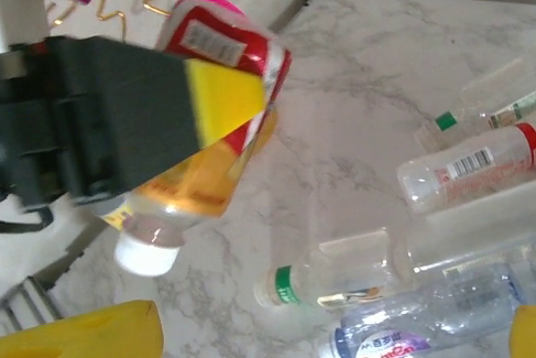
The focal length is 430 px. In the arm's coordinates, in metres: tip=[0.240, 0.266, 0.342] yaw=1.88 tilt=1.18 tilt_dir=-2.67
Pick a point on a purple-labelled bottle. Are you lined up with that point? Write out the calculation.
Purple-labelled bottle: pixel (422, 332)
Going straight down, the gripper lands: below the image
Error right in the image ≈ -0.034 m
Error up in the image ≈ 0.095 m
Image right, in the arm's axes = (cos(yaw), sin(yaw)) = (cos(1.88), sin(1.88)) = (-0.304, 0.953)
Image up, in the arm's axes = (-sin(yaw), cos(yaw)) = (-0.953, -0.304)
Move = error right · image right + error up · image up = -0.034 · (-0.304, 0.953) + 0.095 · (-0.953, -0.304) = (-0.080, -0.061) m
Target = tip + move = (0.240, 0.266) + (-0.080, -0.061) = (0.160, 0.205) m
Distance to move = √((-0.080)² + (-0.061)²) = 0.101 m
Lined up (within 0.02 m)? 0.101 ≥ 0.02, so no
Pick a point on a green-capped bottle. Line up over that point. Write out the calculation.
Green-capped bottle: pixel (493, 95)
Going straight down, the gripper lands: below the image
Error right in the image ≈ 0.080 m
Error up in the image ≈ 0.328 m
Image right, in the arm's axes = (cos(yaw), sin(yaw)) = (cos(1.88), sin(1.88)) = (-0.304, 0.953)
Image up, in the arm's axes = (-sin(yaw), cos(yaw)) = (-0.953, -0.304)
Move = error right · image right + error up · image up = 0.080 · (-0.304, 0.953) + 0.328 · (-0.953, -0.304) = (-0.337, -0.023) m
Target = tip + move = (0.240, 0.266) + (-0.337, -0.023) = (-0.097, 0.243) m
Distance to move = √((-0.337)² + (-0.023)²) = 0.338 m
Lined up to begin with (within 0.02 m)? 0.338 ≥ 0.02, so no
